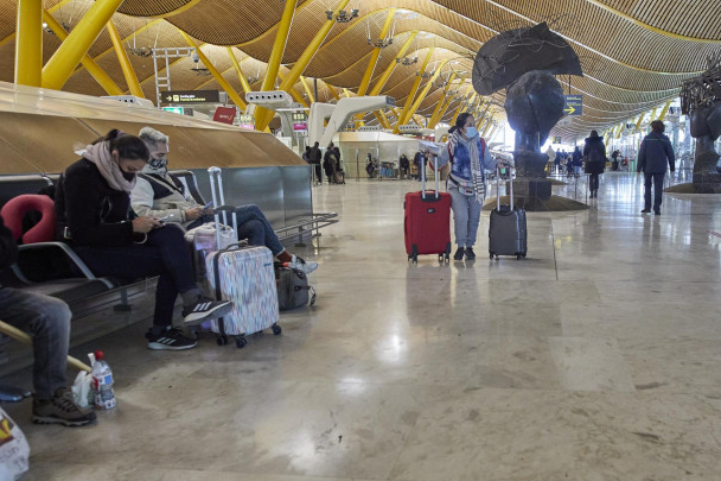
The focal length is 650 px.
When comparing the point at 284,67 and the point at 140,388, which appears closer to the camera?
the point at 140,388

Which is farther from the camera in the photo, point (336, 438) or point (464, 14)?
point (464, 14)

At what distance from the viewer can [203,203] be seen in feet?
18.5

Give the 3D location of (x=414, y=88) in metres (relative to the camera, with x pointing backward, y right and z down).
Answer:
(-60.67, 5.00, -14.08)

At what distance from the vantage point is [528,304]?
495 cm

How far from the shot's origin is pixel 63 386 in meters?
2.99

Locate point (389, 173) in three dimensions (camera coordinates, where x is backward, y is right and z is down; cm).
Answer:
(-4011, 178, -407)

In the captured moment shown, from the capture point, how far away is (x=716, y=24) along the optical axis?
2558 centimetres

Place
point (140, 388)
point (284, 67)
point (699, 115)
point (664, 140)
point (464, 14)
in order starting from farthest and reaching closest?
point (284, 67) → point (464, 14) → point (699, 115) → point (664, 140) → point (140, 388)

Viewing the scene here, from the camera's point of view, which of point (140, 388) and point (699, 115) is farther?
point (699, 115)

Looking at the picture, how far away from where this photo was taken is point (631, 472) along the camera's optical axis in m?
2.30

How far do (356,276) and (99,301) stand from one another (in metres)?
2.63

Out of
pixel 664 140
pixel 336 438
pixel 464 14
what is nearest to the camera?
pixel 336 438

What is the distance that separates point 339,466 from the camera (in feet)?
7.93

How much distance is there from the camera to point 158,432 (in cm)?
279

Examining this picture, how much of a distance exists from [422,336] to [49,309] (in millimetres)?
2171

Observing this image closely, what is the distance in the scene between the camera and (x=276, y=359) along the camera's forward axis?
12.4 feet

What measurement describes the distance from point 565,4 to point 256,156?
77.2 feet

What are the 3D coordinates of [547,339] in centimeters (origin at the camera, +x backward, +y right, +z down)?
(-401, 114, 60)

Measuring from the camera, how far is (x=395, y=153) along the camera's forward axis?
42.2 metres

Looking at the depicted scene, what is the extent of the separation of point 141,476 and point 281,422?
25.1 inches

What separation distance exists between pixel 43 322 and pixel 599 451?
2397mm

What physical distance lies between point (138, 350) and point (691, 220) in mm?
9537
